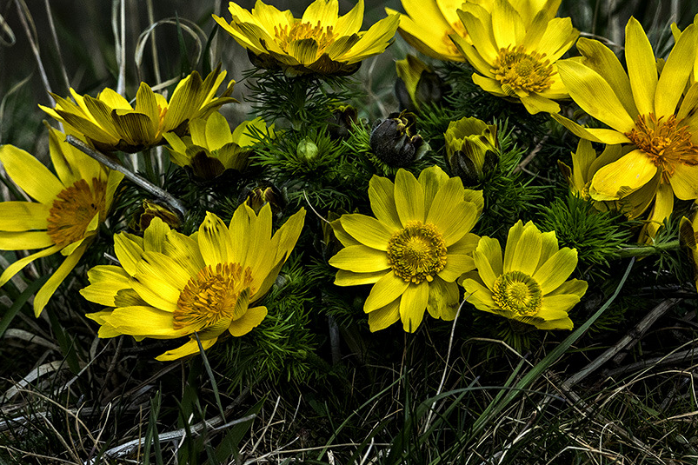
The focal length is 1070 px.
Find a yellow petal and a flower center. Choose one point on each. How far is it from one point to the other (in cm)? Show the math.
Yellow petal: pixel (641, 67), depth ≈ 31.2 cm
Flower center: pixel (213, 297), depth ≈ 30.1 cm
Difference in the image plane ≈ 14.0 cm
Depth difference = 31.2 − 30.1 = 1.1 cm
Straight-line distance = √(difference in the image plane² + depth difference²) = √(14.0² + 1.1²) = 14.0 cm
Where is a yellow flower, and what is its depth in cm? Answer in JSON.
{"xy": [191, 280], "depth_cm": 30.6}
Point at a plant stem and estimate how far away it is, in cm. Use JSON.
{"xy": [647, 249], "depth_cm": 31.1}
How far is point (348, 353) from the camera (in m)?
0.35
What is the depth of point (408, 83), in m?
0.35
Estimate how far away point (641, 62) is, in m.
0.31
